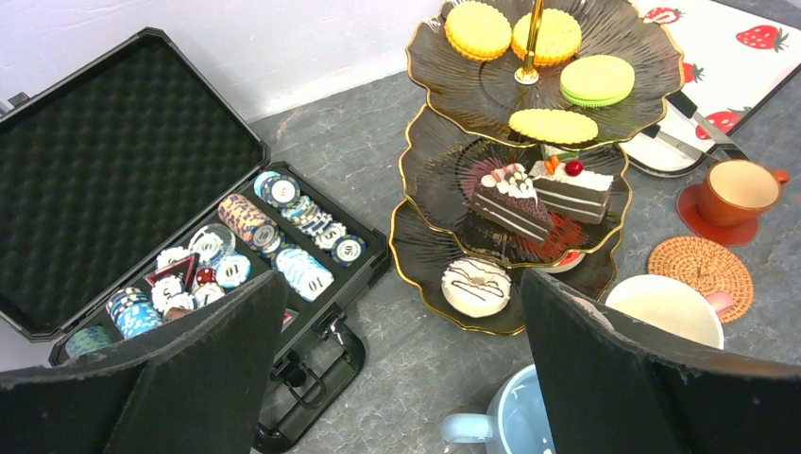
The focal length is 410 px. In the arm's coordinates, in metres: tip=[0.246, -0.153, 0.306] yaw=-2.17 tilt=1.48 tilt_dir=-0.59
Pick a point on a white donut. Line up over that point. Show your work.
White donut: at (476, 283)
Where the gripper would land: (447, 418)
Error right in the picture ≈ 0.039 m
Error up in the picture ≈ 0.119 m
Picture right, in the arm's axes = (cos(yaw), sin(yaw)) = (cos(-2.17), sin(-2.17)) = (-0.564, -0.826)
Picture up, in the arm's axes = (-sin(yaw), cos(yaw)) = (0.826, -0.564)
Move = error right × picture right + error up × picture up = 0.039 × (-0.564, -0.826) + 0.119 × (0.826, -0.564) = (0.076, -0.099) m
Target = tip + move = (0.246, -0.153) + (0.076, -0.099) = (0.322, -0.252) m
Distance to move = √(0.076² + (-0.099)²) = 0.125 m
Lined up already (within 0.02 m)? 0.125 ≥ 0.02, so no
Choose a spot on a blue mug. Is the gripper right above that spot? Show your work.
Blue mug: at (468, 426)
Where the gripper would land: (447, 418)
Error right in the picture ≈ 0.019 m
Error up in the picture ≈ -0.019 m
Picture right, in the arm's axes = (cos(yaw), sin(yaw)) = (cos(-2.17), sin(-2.17)) = (-0.564, -0.826)
Picture up, in the arm's axes = (-sin(yaw), cos(yaw)) = (0.826, -0.564)
Move = error right × picture right + error up × picture up = 0.019 × (-0.564, -0.826) + (-0.019) × (0.826, -0.564) = (-0.026, -0.005) m
Target = tip + move = (0.246, -0.153) + (-0.026, -0.005) = (0.220, -0.158) m
Distance to move = √((-0.026)² + (-0.005)²) = 0.026 m
Lined up (within 0.02 m)? 0.026 ≥ 0.02, so no
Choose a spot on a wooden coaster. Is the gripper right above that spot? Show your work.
Wooden coaster: at (688, 259)
Where the gripper would land: (447, 418)
Error right in the picture ≈ 0.266 m
Error up in the picture ≈ 0.146 m
Picture right, in the arm's axes = (cos(yaw), sin(yaw)) = (cos(-2.17), sin(-2.17)) = (-0.564, -0.826)
Picture up, in the arm's axes = (-sin(yaw), cos(yaw)) = (0.826, -0.564)
Move = error right × picture right + error up × picture up = 0.266 × (-0.564, -0.826) + 0.146 × (0.826, -0.564) = (-0.029, -0.302) m
Target = tip + move = (0.246, -0.153) + (-0.029, -0.302) = (0.217, -0.455) m
Distance to move = √((-0.029)² + (-0.302)²) = 0.303 m
Lined up (within 0.02 m)? 0.303 ≥ 0.02, so no
